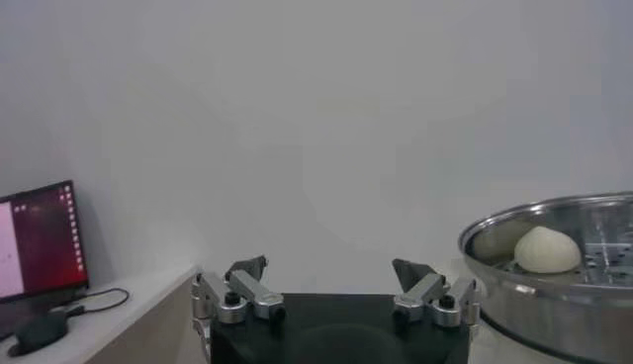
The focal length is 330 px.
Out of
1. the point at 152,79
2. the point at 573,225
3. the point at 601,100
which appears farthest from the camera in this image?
the point at 152,79

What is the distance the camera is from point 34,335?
18.78 inches

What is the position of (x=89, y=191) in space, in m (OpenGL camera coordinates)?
(-0.547, -0.019, -0.771)

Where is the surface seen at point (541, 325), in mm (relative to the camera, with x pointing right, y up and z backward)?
(203, -129, -292)

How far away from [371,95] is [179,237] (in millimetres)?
532

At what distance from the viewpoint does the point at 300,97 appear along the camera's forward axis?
66.9cm

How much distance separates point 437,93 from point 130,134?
26.50 inches

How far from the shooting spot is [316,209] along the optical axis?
2.269ft

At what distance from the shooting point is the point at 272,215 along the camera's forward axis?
709 millimetres

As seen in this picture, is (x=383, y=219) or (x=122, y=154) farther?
(x=122, y=154)

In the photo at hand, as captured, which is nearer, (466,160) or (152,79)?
(466,160)

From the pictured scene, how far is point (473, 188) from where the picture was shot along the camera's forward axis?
634mm

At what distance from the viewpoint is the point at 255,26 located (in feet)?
2.188

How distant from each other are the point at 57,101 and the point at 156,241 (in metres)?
0.404

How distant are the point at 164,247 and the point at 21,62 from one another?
0.550 metres

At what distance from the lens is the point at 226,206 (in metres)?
0.723

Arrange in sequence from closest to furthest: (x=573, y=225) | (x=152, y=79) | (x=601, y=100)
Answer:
1. (x=573, y=225)
2. (x=601, y=100)
3. (x=152, y=79)

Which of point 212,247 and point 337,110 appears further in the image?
point 212,247

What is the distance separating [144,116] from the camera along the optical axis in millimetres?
729

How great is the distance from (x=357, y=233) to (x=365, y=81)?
1.017ft

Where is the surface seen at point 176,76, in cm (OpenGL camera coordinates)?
(-30.9, 23.3, -70.7)

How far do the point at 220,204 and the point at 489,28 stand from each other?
0.642 metres

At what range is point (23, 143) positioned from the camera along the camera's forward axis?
30.80 inches
